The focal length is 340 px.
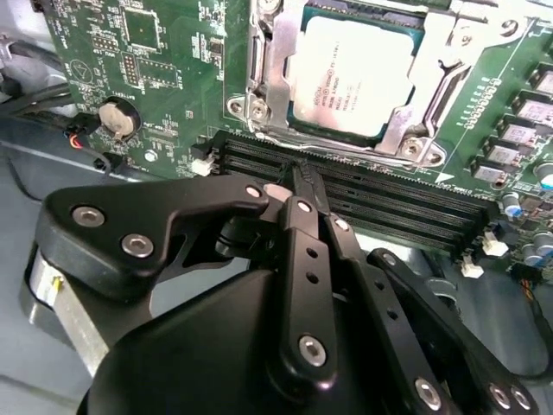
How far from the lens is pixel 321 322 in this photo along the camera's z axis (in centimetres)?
7.2

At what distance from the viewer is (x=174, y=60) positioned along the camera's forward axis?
6.18 inches

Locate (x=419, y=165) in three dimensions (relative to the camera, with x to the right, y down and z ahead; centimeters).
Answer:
(6.7, -1.8, 15.9)

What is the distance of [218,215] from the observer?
4.03 inches

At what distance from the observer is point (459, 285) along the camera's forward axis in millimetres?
188

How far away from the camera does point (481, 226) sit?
0.162 metres

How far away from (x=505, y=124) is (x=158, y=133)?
0.546ft

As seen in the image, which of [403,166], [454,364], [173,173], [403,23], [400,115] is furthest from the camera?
[173,173]

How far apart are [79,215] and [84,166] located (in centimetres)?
16.9

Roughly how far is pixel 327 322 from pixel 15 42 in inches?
9.08

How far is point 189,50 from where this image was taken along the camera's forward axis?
0.497 ft

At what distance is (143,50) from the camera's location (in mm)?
158

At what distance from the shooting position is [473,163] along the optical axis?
15.2cm

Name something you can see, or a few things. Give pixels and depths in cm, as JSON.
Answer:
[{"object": "motherboard", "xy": [156, 78], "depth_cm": 16.6}, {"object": "cpu", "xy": [359, 73], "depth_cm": 13.1}, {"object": "metal-framed socket", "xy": [269, 78], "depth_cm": 14.3}]

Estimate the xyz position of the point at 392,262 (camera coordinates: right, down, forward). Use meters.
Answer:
(0.043, 0.021, 0.125)

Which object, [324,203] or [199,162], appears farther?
[199,162]

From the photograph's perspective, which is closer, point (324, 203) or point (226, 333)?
point (226, 333)
